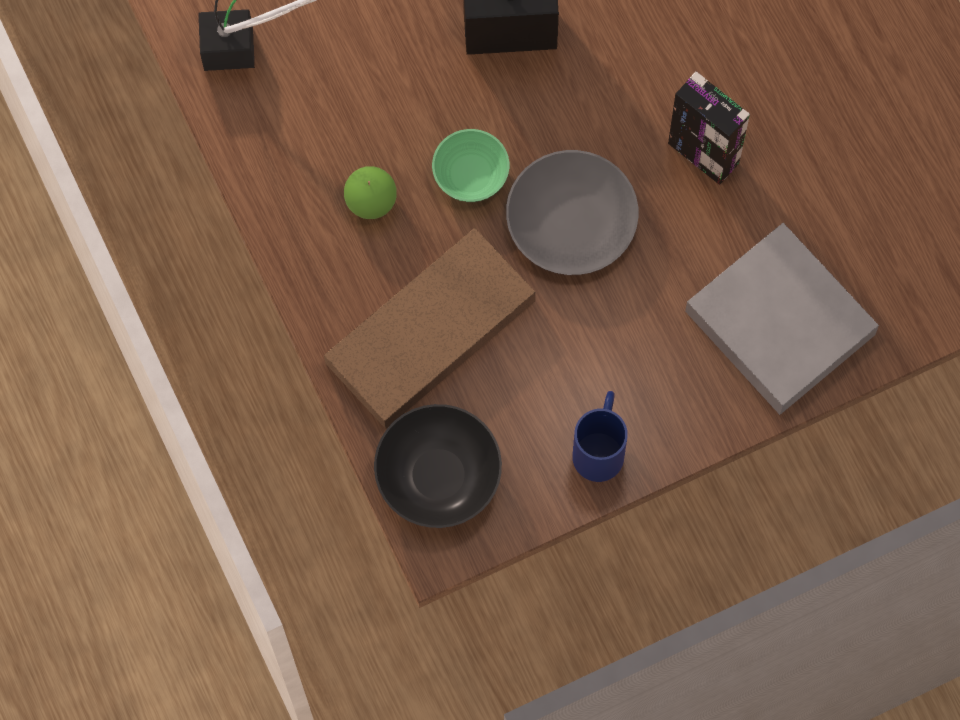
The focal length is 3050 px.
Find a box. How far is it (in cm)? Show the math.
Pixel: (781, 318)
Opposite edges: (732, 264), (830, 371)
Apparent size = √((830 − 732)² + (371 − 264)²) = 145 px
True size ≈ 18.7 cm
Distance from the camera = focal length × true size / apparent size = 3050 × 18.7 / 145 = 393.3 cm
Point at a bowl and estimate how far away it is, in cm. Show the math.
Pixel: (437, 466)
Opposite edges: (374, 466), (501, 466)
Apparent size = 501 − 374 = 127 px
True size ≈ 16.0 cm
Distance from the camera = focal length × true size / apparent size = 3050 × 16.0 / 127 = 384.3 cm
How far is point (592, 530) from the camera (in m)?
4.691
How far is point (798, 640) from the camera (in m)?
3.533
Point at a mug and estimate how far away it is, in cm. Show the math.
Pixel: (600, 443)
Opposite edges: (574, 433), (626, 438)
Apparent size = √((626 − 574)² + (438 − 433)²) = 52 px
True size ≈ 6.6 cm
Distance from the camera = focal length × true size / apparent size = 3050 × 6.6 / 52 = 387.1 cm
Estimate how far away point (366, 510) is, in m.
4.702
